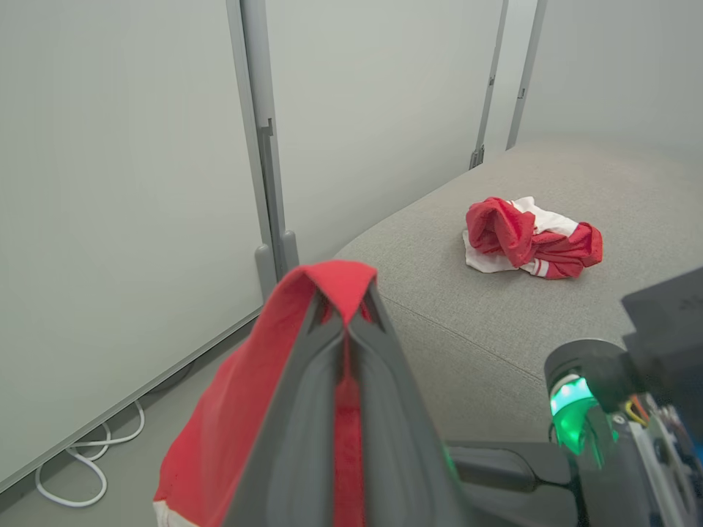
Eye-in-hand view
> Is the separation between point (13, 30) and the camera under 730 millimeters? True or false?
True
> Tell me the distance from the viewpoint to point (430, 143). Answer in mm.
1187 millimeters
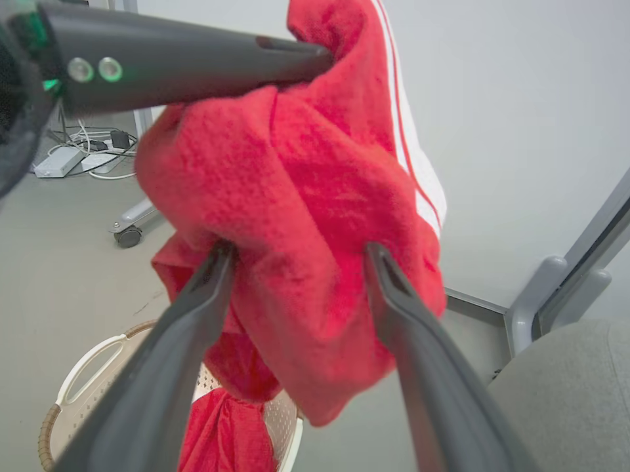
> Is the separation between point (359, 443) and the camera under 800 millimeters? True or false?
True
> Tell me the distance from the viewpoint to point (220, 252). Answer in mm.
93 millimeters
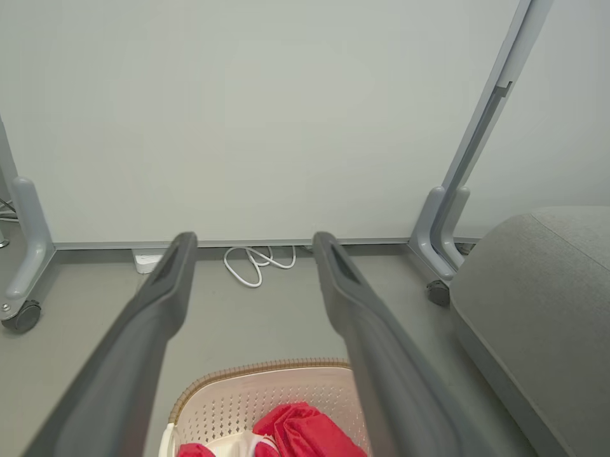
> Is the separation between point (288, 117) and the camera under 1400 millimeters? True or false?
True
> Tell me the distance from the viewpoint to point (536, 219). Answer in mm.
545 millimeters
